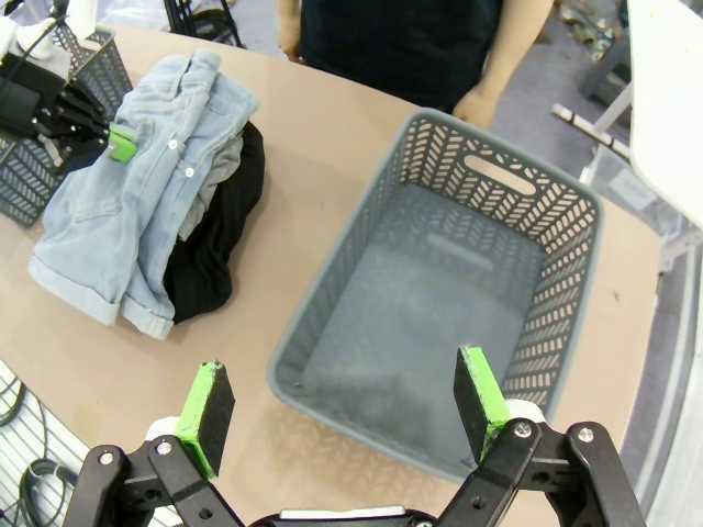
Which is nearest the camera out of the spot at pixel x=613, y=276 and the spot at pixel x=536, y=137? spot at pixel x=613, y=276
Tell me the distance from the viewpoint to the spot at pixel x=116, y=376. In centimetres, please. 39.8
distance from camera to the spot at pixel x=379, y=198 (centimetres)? 39.4
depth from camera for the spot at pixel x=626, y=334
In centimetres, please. 43.1
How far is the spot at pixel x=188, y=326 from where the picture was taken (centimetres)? 42.1
